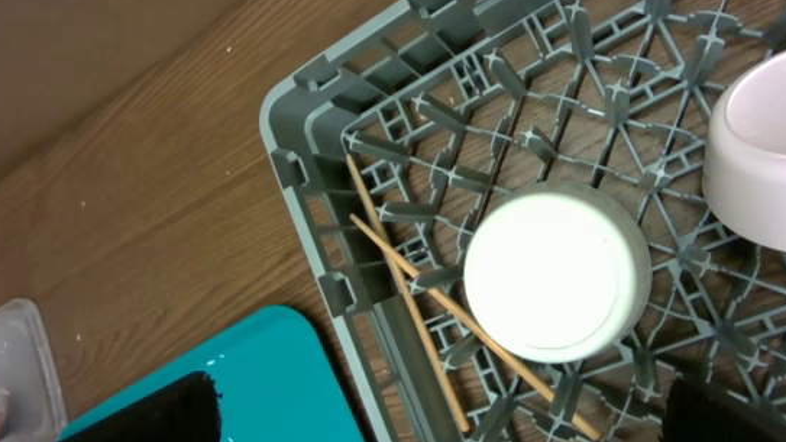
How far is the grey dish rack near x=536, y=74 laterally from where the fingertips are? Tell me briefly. Around 7.1 centimeters to the right.
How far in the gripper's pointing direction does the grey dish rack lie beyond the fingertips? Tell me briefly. 30.3 centimeters forward.
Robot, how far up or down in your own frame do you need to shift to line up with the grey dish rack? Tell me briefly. Move 2.8 centimeters up.
